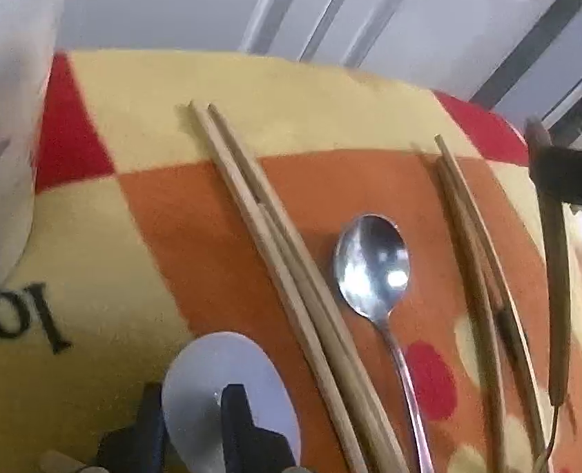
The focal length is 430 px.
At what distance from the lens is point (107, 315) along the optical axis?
0.416ft

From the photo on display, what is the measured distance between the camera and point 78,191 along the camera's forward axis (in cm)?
14.6

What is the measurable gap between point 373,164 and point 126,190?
0.439 ft

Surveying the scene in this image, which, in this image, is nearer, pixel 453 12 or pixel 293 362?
pixel 293 362

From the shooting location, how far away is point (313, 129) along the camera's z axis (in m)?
0.223

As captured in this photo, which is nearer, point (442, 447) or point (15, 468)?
point (15, 468)

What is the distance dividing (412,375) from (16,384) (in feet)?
0.495

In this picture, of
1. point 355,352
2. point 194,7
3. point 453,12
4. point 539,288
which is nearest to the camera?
point 355,352

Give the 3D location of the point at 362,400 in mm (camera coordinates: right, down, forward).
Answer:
(28, 58, 147)

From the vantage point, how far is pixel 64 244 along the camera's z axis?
0.132 meters

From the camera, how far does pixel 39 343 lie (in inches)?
4.39

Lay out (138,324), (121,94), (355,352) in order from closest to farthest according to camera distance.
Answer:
(138,324) < (355,352) < (121,94)

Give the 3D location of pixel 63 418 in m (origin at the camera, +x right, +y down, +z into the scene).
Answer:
(-0.066, 0.053, 0.103)

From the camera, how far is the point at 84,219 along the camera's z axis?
14.1 cm

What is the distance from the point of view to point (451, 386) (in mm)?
176

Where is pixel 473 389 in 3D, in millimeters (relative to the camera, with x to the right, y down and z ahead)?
(91, 68, 182)

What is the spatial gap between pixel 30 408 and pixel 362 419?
114 millimetres

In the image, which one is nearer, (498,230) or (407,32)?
(498,230)

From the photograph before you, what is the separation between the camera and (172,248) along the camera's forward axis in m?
0.150

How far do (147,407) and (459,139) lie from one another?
0.291 metres

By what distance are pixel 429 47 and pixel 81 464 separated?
2.385 feet

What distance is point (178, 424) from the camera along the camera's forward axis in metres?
0.105

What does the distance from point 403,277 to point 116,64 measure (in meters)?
0.169
